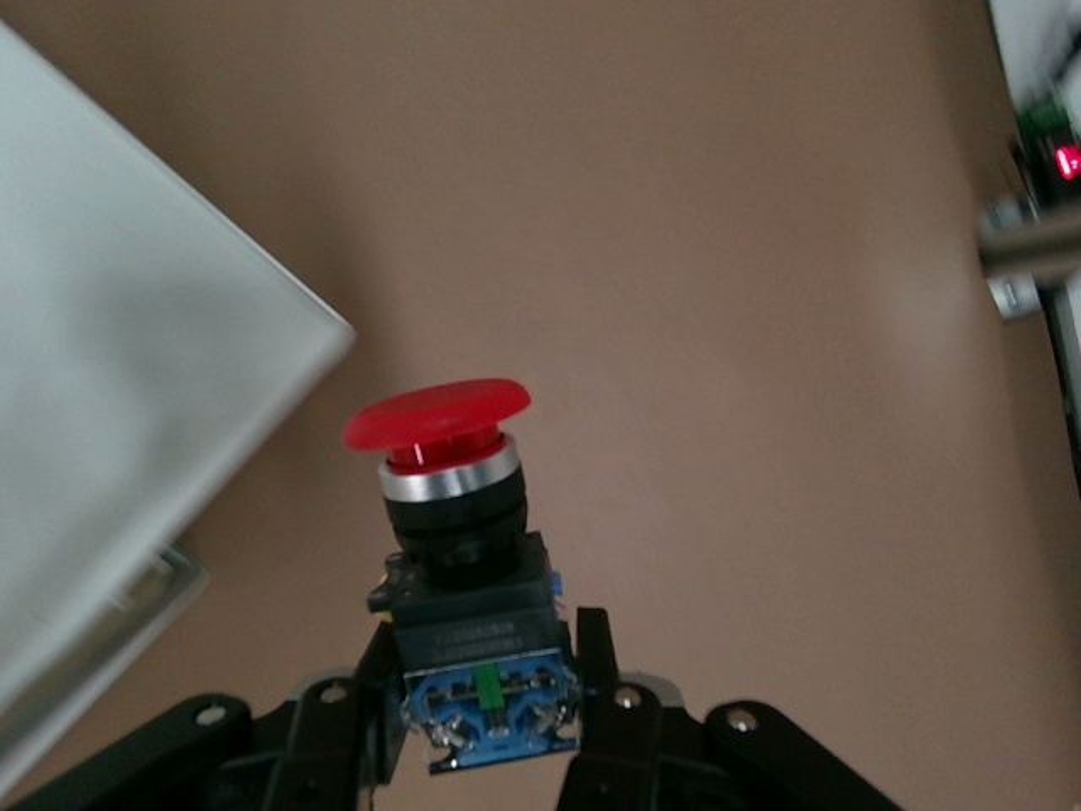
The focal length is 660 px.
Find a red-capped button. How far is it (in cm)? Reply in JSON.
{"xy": [441, 426], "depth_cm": 13.2}
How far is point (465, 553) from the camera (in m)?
0.14
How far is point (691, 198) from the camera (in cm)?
42.9
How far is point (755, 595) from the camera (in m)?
0.46
